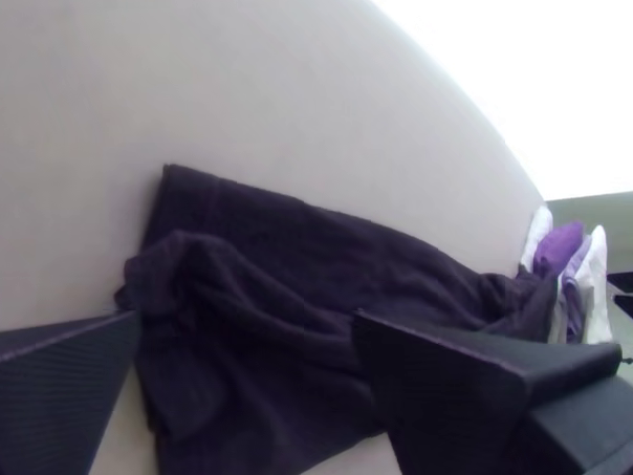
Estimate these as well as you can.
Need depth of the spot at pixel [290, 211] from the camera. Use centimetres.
22.9 centimetres

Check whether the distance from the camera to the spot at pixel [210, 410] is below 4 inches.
no

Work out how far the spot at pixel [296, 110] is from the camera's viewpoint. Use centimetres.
24.9 centimetres

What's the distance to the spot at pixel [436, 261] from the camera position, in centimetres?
34.7 centimetres

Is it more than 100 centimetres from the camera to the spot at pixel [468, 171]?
no

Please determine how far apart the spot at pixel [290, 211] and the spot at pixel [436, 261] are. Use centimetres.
18.4 centimetres

